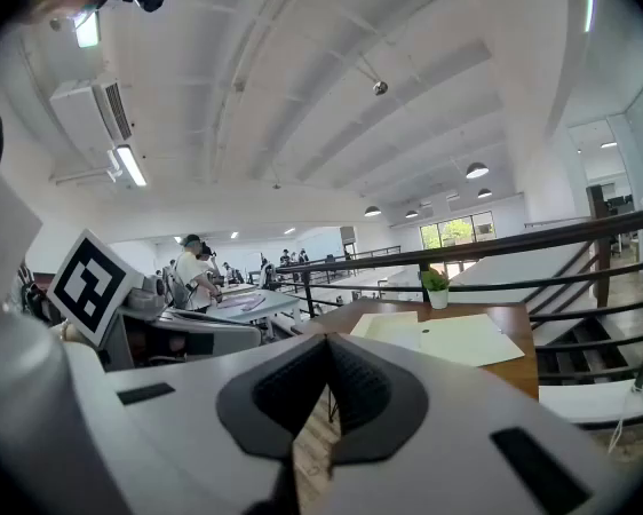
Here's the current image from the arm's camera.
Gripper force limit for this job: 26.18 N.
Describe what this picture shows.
A wide-angle view past a gripper shows a bright, white open workspace with people near tables, a dark railing, and a wooden surface holding a potted plant and pale paper-like sheets.
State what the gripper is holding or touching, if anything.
The gripper is not holding anything.
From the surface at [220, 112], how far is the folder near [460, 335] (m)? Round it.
3.4
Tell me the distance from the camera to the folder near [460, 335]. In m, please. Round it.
0.5
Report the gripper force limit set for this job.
26.18 N
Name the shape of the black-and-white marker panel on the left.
Square
